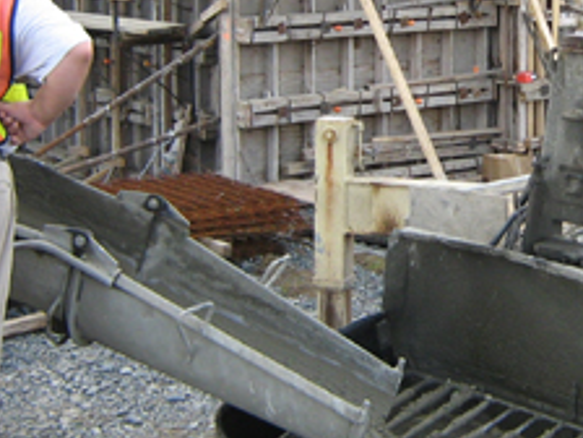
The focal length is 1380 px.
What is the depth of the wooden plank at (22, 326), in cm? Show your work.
Edge pixels: (2, 330), (47, 319)
Real span ≈ 27.2 cm
Span in the image = √((47 − 2)² + (330 − 319)²) = 46 px
Depth = focal length × real span ÷ span in the image = 1380 × 27.2 ÷ 46 = 816.0 cm
